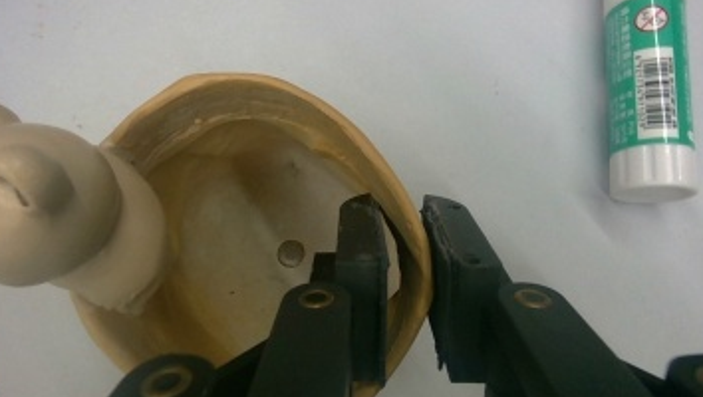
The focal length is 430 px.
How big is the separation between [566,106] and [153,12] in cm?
17.6

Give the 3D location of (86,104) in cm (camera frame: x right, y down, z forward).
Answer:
(-11.0, -3.9, 18.2)

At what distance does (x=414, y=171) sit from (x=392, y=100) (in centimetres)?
3.0

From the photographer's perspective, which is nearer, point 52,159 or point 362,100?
point 52,159

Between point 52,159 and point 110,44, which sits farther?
point 110,44

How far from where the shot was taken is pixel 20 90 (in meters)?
0.19

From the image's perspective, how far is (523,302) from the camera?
6.9cm

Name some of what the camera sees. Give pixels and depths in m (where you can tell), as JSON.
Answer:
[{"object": "green-and-white glue stick", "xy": [650, 78], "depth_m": 0.140}, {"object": "tan bowl-shaped pot", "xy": [241, 104]}]

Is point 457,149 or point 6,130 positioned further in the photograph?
point 457,149

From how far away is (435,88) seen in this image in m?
0.17

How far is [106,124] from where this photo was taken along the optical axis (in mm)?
179

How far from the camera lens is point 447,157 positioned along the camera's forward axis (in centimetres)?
16.4

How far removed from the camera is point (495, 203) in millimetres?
159

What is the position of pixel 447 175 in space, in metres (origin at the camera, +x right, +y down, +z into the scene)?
(0.037, -0.009, 0.163)

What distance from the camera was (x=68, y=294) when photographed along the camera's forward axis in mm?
165

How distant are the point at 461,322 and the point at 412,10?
0.14 metres

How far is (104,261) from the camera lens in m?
0.08

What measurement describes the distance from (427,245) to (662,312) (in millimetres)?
112
